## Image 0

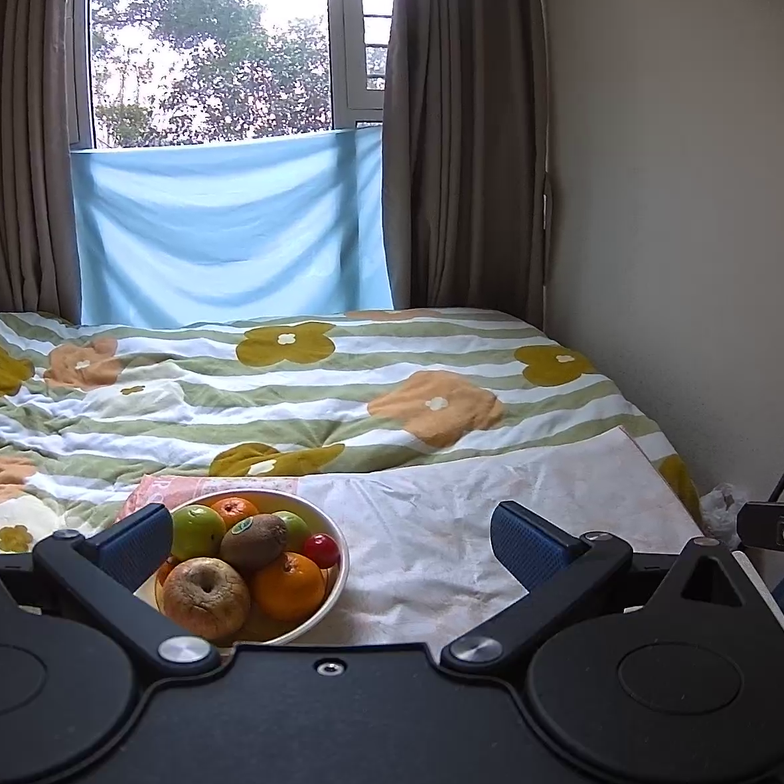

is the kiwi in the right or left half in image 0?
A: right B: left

B

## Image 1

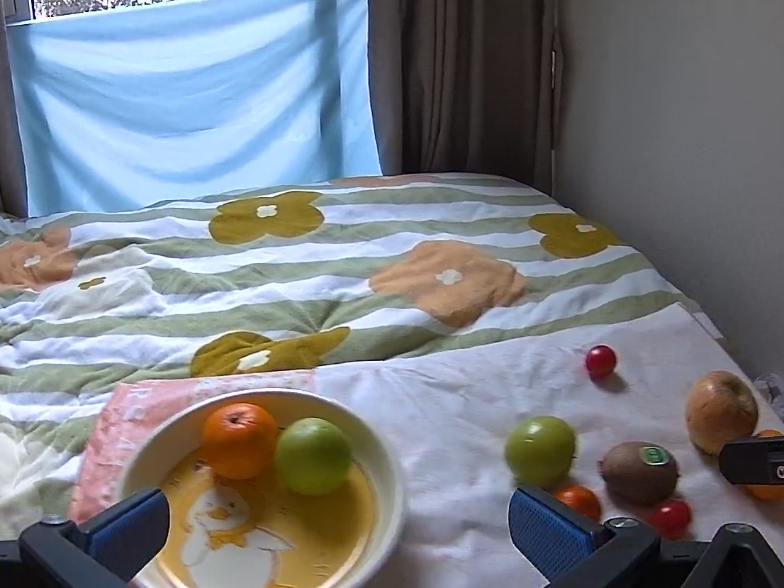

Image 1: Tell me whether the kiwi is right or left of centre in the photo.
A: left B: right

B

